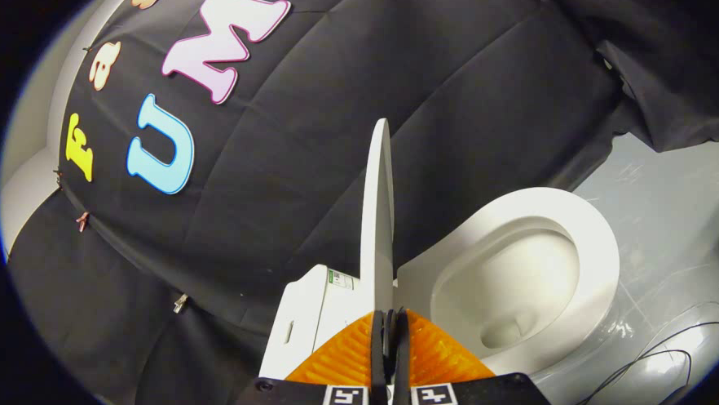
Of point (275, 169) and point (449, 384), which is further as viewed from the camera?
point (275, 169)

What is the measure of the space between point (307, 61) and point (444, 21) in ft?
1.125

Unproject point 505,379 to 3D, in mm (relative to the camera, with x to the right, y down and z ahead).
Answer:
(46, 67, 59)

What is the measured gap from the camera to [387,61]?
1.766ft

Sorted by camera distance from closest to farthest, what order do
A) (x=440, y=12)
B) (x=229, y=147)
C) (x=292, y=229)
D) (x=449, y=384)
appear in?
1. (x=449, y=384)
2. (x=440, y=12)
3. (x=229, y=147)
4. (x=292, y=229)

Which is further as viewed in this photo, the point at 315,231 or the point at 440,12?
the point at 315,231

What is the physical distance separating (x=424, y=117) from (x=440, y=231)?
1.245 ft

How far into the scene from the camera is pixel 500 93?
54.4 centimetres

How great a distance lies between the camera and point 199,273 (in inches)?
35.96

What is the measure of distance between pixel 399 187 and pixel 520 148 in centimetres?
35.9

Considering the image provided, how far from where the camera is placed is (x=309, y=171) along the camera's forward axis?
27.63 inches

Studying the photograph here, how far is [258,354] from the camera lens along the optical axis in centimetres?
93.4

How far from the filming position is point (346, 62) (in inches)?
21.50

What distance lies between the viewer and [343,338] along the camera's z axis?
0.109m

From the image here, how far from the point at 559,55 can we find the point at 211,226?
120.8cm

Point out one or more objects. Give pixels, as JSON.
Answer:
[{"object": "glossy grey floor", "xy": [677, 214]}, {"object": "tank", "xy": [306, 312]}, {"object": "raised toilet lid", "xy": [378, 214]}]

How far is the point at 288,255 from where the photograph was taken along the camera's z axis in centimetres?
85.8

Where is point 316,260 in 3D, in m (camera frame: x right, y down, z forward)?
(-0.146, 0.221, 0.864)
